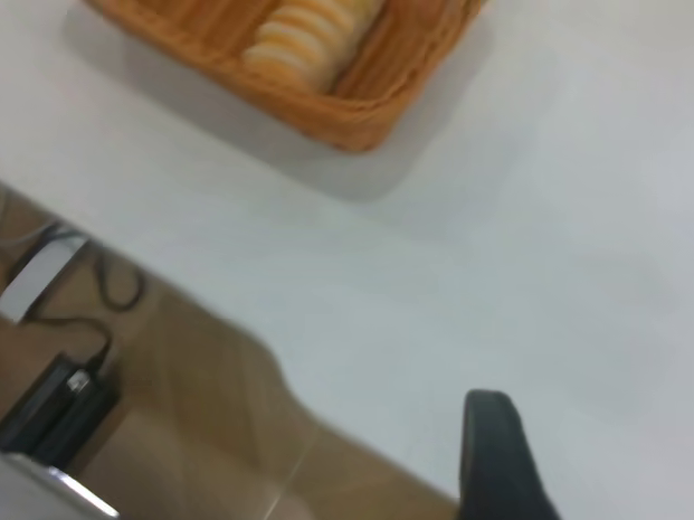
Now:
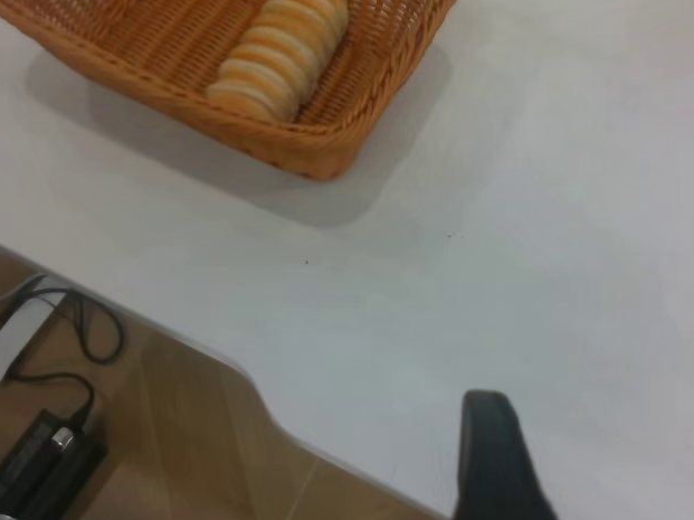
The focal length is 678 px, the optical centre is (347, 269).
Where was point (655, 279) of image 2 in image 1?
[686, 275]
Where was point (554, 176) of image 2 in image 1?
[592, 162]
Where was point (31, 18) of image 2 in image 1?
out of view
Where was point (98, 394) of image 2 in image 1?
[115, 340]
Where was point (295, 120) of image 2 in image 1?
[332, 88]
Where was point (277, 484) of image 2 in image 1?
[285, 441]
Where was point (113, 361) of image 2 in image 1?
[131, 309]
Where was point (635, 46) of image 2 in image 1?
[686, 31]
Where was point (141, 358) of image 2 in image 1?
[158, 308]
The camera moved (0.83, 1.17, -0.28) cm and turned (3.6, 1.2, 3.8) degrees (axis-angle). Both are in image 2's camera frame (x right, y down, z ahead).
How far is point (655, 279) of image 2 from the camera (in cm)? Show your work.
Same point in image 1: (686, 275)
Lens distortion: small
With the camera's turn undone = (686, 275) rotated by (-3.6, -1.2, -3.8) degrees = (670, 296)
Disparity in y = 296 − 279 = 17 px
Pixels from centre = 296 − 269 = 27 px
Depth = (focal length × move down − pixels from centre × move ahead) / disparity = (678 × 1.17 − 27 × (-0.28)) / 17 = (793.26 − (-7.56)) / 17 = 800.82 / 17 = 47.1 cm
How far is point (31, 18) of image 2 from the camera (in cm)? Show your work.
Same point in image 1: out of view, so can't triangulate
Estimated depth ≈ 44.9 cm
